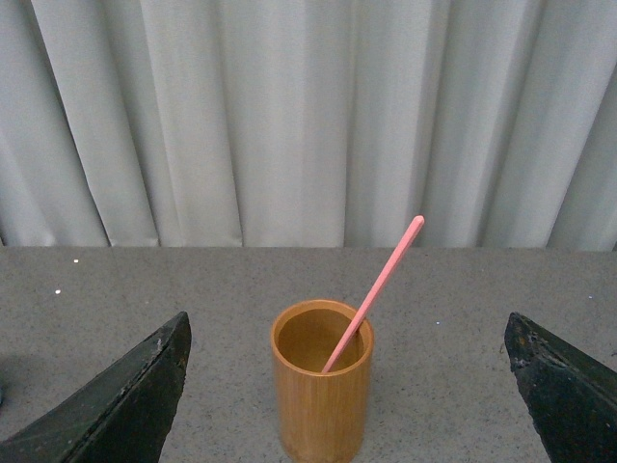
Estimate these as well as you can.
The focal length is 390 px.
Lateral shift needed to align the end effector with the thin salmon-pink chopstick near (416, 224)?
Right by 2.8 in
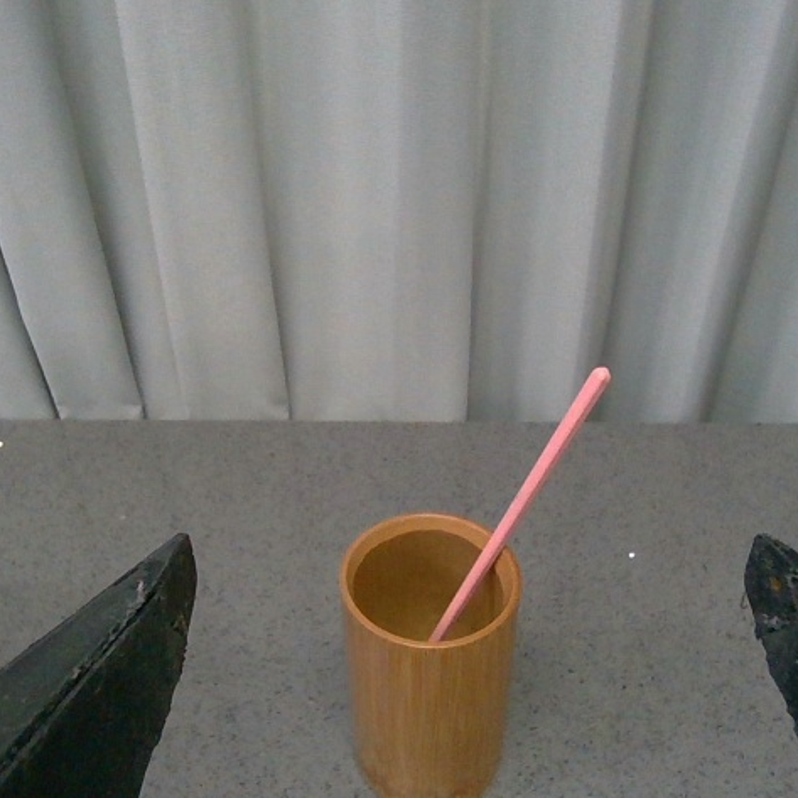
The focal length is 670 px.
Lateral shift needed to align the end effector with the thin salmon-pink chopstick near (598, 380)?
Right by 2.9 in
